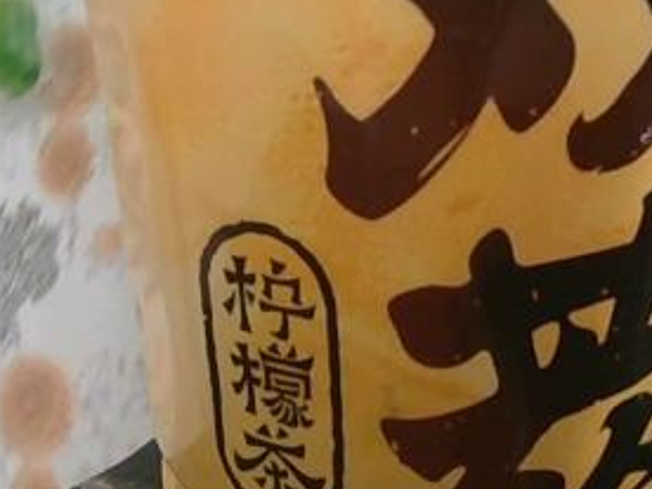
Input: Please report the distance between the lens and the spot at pixel [74, 81]. Report lengths in centimetres.
Output: 41.9
Input: How far does the camera sit from the spot at pixel [639, 225], in centimetres?
Output: 6.3
Input: Estimate how far from the lens the spot at pixel [62, 279] is. Report lengths in centimetres.
Output: 40.9
Input: What distance is the spot at pixel [178, 180] from the camera at, in centimetres?
Output: 6.6
